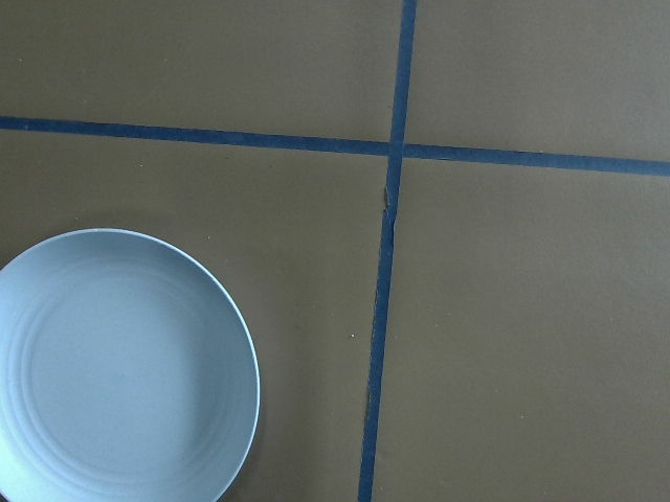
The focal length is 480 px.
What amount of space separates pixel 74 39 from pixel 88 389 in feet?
0.906

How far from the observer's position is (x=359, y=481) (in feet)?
1.223

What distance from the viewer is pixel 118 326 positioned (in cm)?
37.8

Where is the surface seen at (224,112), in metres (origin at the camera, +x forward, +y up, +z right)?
(0.373, 0.106, -0.086)

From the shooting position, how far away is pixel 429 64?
1.192 ft

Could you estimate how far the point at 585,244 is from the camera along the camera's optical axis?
35.9 cm

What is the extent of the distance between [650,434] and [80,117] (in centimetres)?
49.9

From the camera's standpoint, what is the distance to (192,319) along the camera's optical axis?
37.3cm

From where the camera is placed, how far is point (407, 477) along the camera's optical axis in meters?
0.370

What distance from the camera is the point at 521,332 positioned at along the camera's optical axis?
1.191ft

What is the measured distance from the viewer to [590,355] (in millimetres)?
361

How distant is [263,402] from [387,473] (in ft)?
0.361

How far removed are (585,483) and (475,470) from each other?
0.270 feet

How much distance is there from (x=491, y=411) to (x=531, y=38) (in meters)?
0.281

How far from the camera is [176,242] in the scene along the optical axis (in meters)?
0.378

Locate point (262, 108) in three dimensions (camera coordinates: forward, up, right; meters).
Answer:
(0.371, 0.108, -0.057)

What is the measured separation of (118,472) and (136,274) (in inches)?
6.18

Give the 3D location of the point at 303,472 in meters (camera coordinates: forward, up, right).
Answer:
(0.376, -0.173, -0.026)
